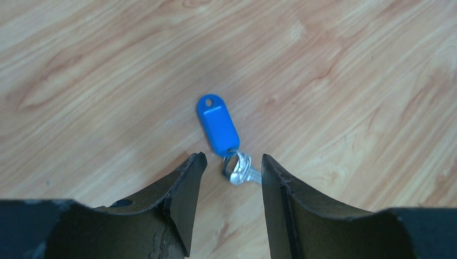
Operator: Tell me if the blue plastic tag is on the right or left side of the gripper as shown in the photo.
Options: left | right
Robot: left
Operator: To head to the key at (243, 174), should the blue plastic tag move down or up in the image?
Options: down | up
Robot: down
